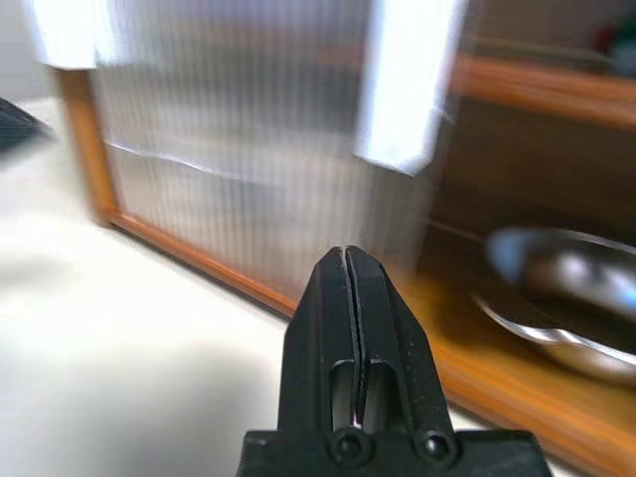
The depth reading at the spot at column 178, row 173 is 25.6 centimetres.
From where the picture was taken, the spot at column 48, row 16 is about 22.3 centimetres away.
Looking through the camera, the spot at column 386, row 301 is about 8.0 centimetres away.
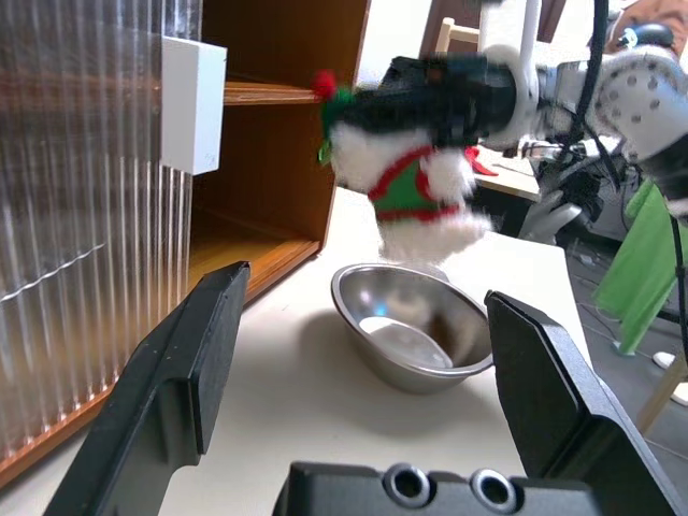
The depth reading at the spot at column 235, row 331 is 9.9 centimetres.
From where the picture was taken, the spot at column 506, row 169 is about 118.3 centimetres away.
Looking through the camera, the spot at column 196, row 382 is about 6.7 centimetres away.
